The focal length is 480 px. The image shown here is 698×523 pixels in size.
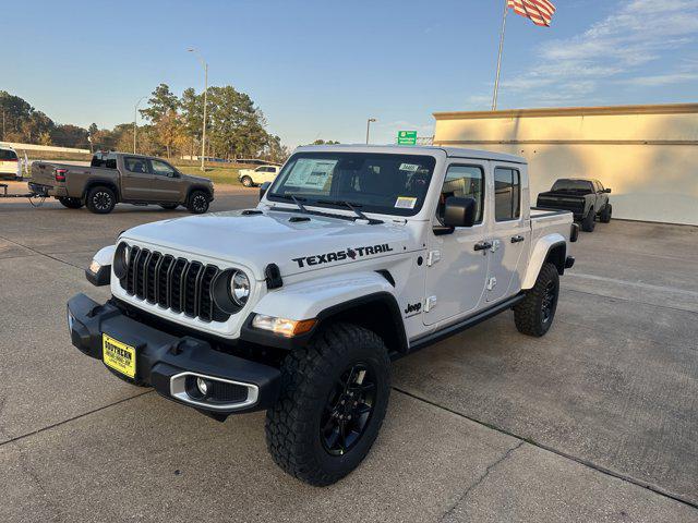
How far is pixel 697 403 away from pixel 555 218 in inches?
87.0

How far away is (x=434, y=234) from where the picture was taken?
317 centimetres

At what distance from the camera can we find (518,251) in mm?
4395

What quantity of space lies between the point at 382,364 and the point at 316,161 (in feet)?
6.14

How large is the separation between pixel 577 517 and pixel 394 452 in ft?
3.26

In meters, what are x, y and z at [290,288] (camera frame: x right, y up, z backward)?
(-0.28, -0.13, -2.31)

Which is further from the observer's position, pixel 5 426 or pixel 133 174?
pixel 133 174

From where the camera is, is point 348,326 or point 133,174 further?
point 133,174

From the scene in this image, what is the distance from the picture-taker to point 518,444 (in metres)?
3.02

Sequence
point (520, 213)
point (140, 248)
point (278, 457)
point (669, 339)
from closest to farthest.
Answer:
point (278, 457) → point (140, 248) → point (520, 213) → point (669, 339)

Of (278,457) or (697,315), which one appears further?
(697,315)

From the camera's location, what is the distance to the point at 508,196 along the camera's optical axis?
13.8 ft

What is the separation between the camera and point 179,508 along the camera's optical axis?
2289 mm

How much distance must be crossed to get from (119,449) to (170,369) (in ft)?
3.05

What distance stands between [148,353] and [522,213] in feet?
11.4

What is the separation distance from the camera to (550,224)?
16.5 feet

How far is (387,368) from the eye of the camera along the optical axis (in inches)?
106

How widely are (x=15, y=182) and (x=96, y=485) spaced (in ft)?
73.6

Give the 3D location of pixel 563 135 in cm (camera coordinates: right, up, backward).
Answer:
(1001, 588, -2220)

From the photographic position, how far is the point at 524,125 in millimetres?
23250

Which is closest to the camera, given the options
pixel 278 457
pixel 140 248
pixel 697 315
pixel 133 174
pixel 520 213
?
pixel 278 457

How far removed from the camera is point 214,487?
2447 mm

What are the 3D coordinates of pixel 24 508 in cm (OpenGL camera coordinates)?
(-151, -115, -221)
